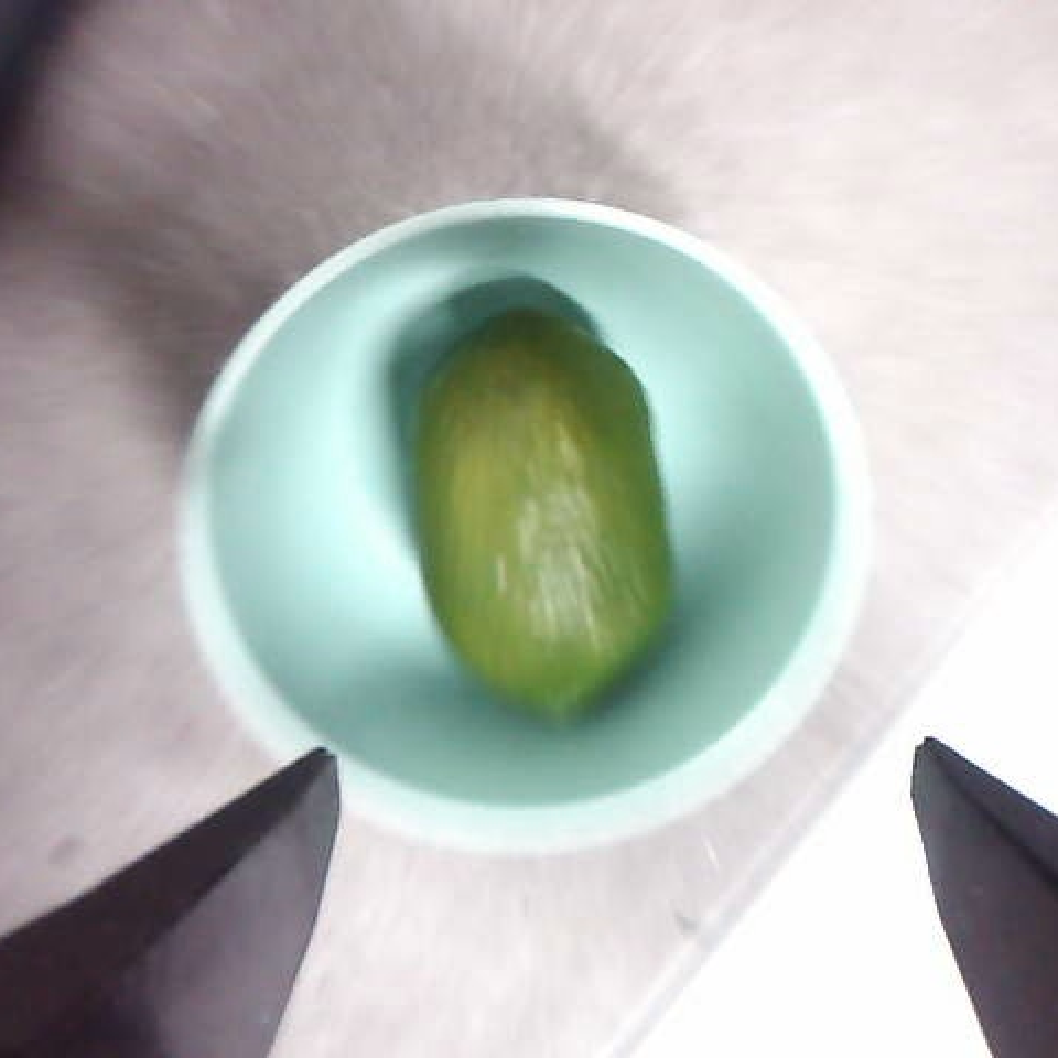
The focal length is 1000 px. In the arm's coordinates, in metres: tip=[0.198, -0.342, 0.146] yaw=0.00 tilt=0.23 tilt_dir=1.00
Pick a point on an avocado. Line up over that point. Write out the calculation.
Avocado: at (543, 514)
Spot straight below the gripper: (587, 622)
Gap right in the image ~ -0.008 m
Gap up in the image ~ 0.022 m
Image right, in the arm's axes = (cos(yaw), sin(yaw)) = (cos(0.00), sin(0.00)) = (1.000, 0.000)
Image up, in the arm's axes = (-sin(yaw), cos(yaw)) = (0.000, 1.000)
Move = gap right * image right + gap up * image up = -0.008 * (1.000, 0.000) + 0.022 * (0.000, 1.000) = (-0.008, 0.022) m
New position = tip + move = (0.198, -0.342) + (-0.008, 0.022) = (0.190, -0.320) m
Distance to move = sqrt((-0.008)**2 + 0.022**2) = 0.023 m
Lined up to begin with (within 0.02 m)? 0.023 >= 0.02, so no
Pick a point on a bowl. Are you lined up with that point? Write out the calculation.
Bowl: at (272, 554)
Spot straight below the gripper: (587, 622)
Gap right in the image ~ -0.060 m
Gap up in the image ~ 0.013 m
Image right, in the arm's axes = (cos(yaw), sin(yaw)) = (cos(0.00), sin(0.00)) = (1.000, 0.000)
Image up, in the arm's axes = (-sin(yaw), cos(yaw)) = (0.000, 1.000)
Move = gap right * image right + gap up * image up = -0.060 * (1.000, 0.000) + 0.013 * (0.000, 1.000) = (-0.060, 0.013) m
New position = tip + move = (0.198, -0.342) + (-0.060, 0.013) = (0.138, -0.329) m
Distance to move = sqrt((-0.060)**2 + 0.013**2) = 0.061 m
Lined up (within 0.02 m)? 0.061 >= 0.02, so no
